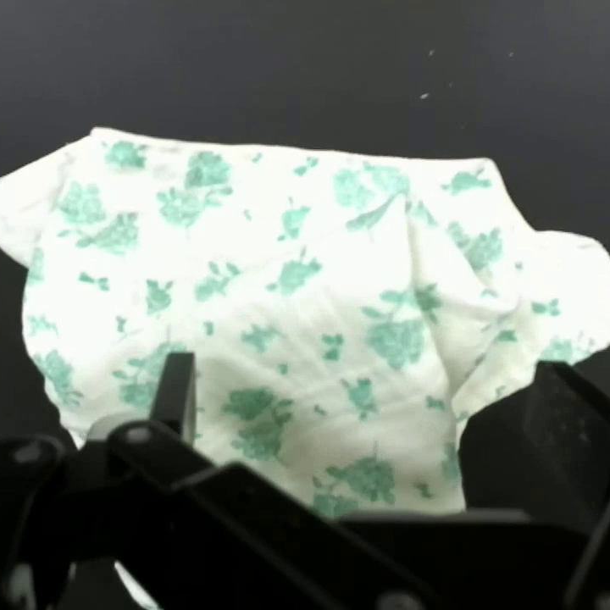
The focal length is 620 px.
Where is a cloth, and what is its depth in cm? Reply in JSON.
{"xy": [280, 289], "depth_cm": 16.3}
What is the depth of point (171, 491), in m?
0.094
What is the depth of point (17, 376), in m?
0.233
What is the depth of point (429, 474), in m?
0.169
